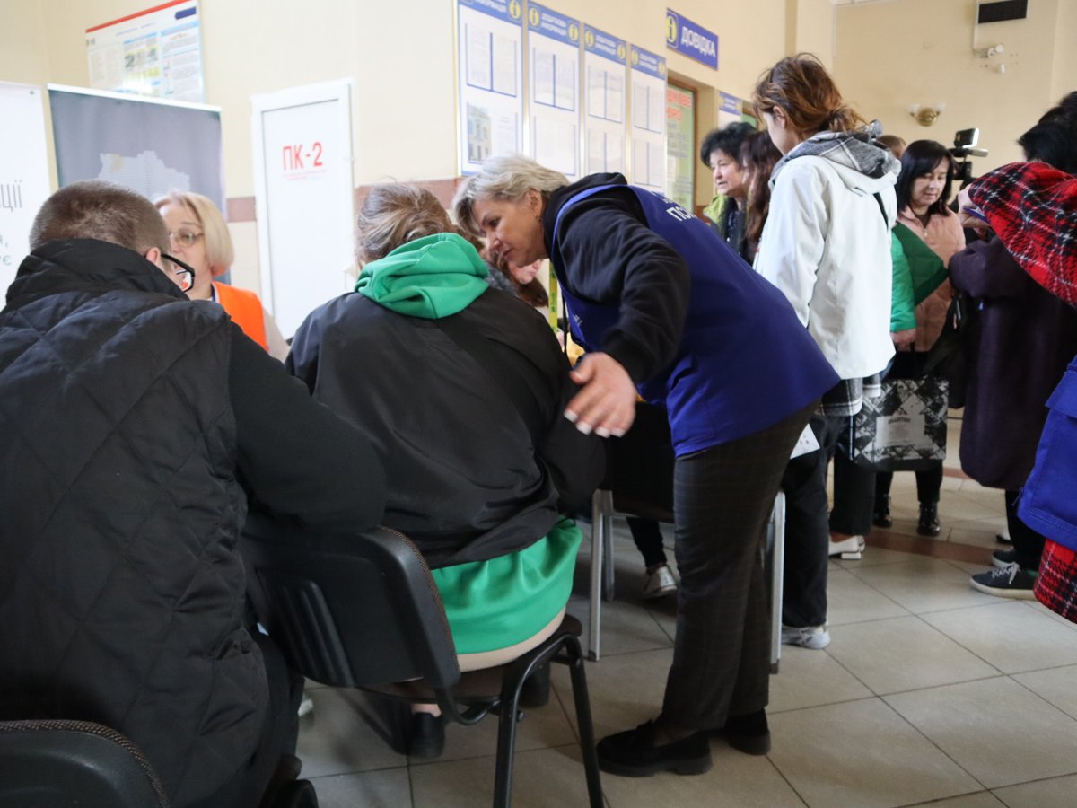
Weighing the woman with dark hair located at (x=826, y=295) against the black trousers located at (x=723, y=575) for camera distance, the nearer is the black trousers.
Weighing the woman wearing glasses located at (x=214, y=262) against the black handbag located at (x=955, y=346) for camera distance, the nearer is the woman wearing glasses.
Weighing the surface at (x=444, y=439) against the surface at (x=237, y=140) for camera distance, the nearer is the surface at (x=444, y=439).
